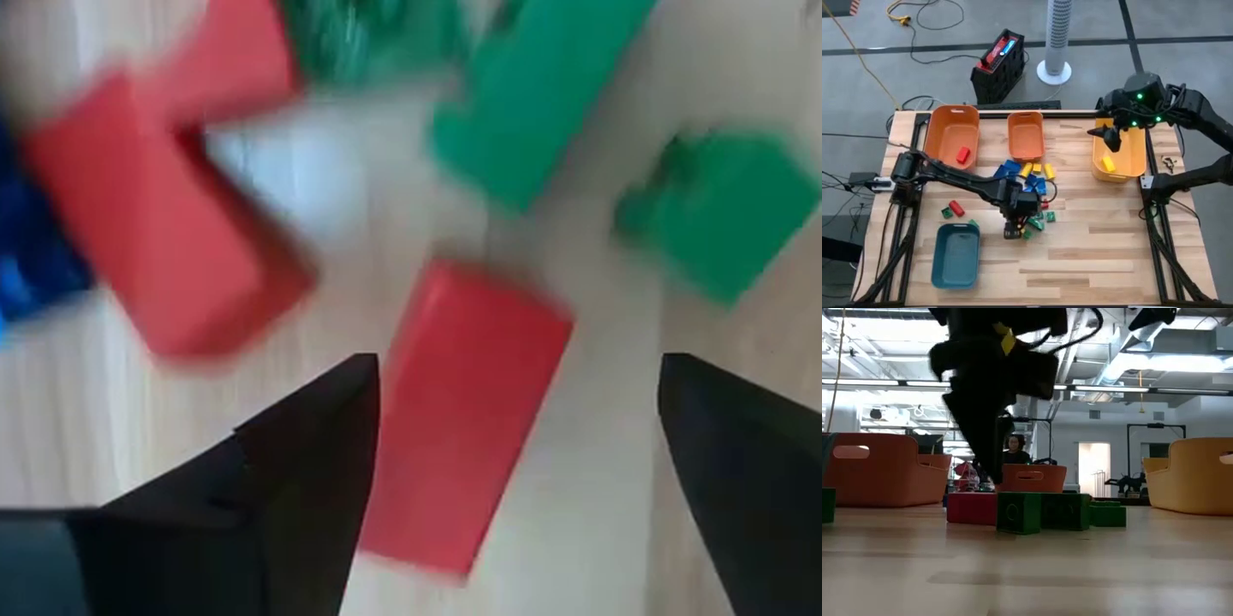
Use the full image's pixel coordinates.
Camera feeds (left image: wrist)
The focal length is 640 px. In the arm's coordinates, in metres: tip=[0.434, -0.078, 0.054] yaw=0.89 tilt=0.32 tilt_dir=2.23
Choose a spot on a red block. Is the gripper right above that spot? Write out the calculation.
Red block: at (457, 403)
Going straight down, the gripper lands at: (512, 372)
Gap right in the picture: about -0.010 m
Gap up in the picture: about -0.007 m
Picture right, in the arm's axes = (cos(yaw), sin(yaw)) = (cos(0.89), sin(0.89)) = (0.629, 0.777)
Picture up, in the arm's axes = (-sin(yaw), cos(yaw)) = (-0.777, 0.629)
Move = gap right * picture right + gap up * picture up = -0.010 * (0.629, 0.777) + (-0.007) * (-0.777, 0.629) = (-0.001, -0.012) m
Target = tip + move = (0.434, -0.078) + (-0.001, -0.012) = (0.433, -0.090) m
Length of the move = sqrt((-0.001)^2 + (-0.012)^2) = 0.012 m
Lined up (within 0.02 m)? 0.012 < 0.02, so yes
